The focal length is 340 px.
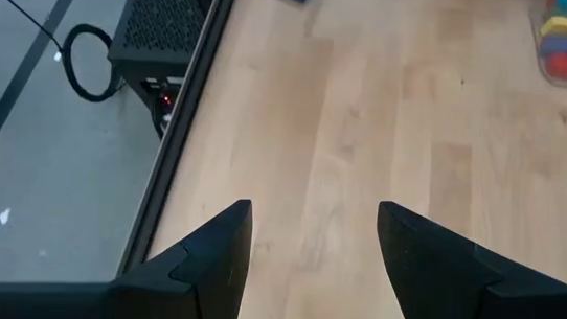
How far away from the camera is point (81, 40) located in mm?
1488

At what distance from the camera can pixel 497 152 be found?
41.0 cm

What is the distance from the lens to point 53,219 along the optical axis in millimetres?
1267

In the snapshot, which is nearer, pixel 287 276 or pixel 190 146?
pixel 287 276

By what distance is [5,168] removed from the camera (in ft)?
4.418

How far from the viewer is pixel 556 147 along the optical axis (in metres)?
0.410

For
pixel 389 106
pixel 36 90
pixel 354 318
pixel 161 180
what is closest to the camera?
pixel 354 318

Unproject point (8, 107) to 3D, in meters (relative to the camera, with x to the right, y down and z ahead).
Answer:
(-1.181, -0.225, 1.452)

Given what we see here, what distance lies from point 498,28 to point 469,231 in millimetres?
300

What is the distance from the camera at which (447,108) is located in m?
0.433

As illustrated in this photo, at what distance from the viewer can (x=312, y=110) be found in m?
0.438

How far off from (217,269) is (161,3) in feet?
3.144

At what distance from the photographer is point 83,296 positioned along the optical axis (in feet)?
0.115

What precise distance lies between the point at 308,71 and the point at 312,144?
0.107 meters

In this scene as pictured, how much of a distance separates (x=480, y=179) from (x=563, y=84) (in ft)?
0.617

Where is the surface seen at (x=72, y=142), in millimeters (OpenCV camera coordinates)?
(-861, -68, 1380)

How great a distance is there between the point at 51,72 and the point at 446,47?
165.2cm

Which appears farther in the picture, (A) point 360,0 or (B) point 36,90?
(B) point 36,90

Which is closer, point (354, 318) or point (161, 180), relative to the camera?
point (354, 318)

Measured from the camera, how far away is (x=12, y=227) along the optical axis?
4.132 feet

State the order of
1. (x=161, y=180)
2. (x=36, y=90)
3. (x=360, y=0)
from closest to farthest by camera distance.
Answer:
1. (x=161, y=180)
2. (x=360, y=0)
3. (x=36, y=90)

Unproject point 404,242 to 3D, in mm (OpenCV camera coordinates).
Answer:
(31, 21, 87)

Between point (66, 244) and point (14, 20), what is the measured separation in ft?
3.841
